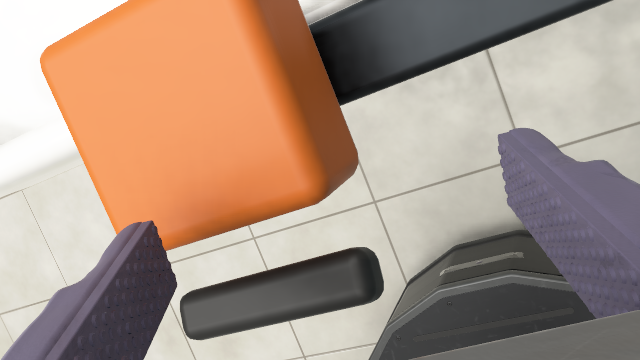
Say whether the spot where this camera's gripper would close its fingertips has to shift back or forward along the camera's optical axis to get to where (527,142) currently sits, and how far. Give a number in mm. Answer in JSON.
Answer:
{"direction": "back", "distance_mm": 24}

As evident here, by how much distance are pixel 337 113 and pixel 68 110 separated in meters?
0.095

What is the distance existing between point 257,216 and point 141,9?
7.6 cm

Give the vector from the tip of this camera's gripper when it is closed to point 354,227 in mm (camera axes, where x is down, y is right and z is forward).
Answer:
(88, 68, 1057)

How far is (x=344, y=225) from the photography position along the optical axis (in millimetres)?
1249

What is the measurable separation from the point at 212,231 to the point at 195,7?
7.4 centimetres

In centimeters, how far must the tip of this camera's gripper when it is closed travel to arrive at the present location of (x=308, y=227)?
110.0

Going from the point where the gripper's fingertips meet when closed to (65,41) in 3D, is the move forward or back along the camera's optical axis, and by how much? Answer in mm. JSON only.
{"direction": "forward", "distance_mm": 22}

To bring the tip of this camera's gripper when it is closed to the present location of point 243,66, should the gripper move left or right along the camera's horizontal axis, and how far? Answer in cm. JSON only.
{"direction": "left", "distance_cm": 2.6}

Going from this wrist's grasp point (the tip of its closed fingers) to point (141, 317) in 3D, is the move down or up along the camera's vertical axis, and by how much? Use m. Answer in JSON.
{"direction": "down", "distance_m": 0.027}

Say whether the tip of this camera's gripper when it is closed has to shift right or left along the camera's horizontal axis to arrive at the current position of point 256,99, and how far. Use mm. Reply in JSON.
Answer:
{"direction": "left", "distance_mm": 23}

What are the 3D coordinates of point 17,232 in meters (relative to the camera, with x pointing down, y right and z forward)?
(0.140, -0.807, 1.608)

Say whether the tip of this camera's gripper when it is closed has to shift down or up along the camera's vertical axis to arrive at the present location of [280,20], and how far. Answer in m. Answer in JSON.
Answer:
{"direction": "up", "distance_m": 0.061}

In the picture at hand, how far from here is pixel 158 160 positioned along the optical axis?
205 millimetres

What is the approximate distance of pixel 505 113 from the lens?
107.2cm

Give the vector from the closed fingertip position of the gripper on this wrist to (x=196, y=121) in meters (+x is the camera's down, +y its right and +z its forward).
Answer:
(-0.029, -0.043, 0.010)

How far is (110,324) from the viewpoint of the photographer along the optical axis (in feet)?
0.473

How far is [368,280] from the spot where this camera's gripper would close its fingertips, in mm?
33

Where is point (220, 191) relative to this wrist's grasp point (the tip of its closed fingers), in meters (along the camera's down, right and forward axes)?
(-0.006, -0.036, 0.014)

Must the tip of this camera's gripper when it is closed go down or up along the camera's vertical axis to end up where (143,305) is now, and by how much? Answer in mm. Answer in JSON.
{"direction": "down", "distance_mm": 24}
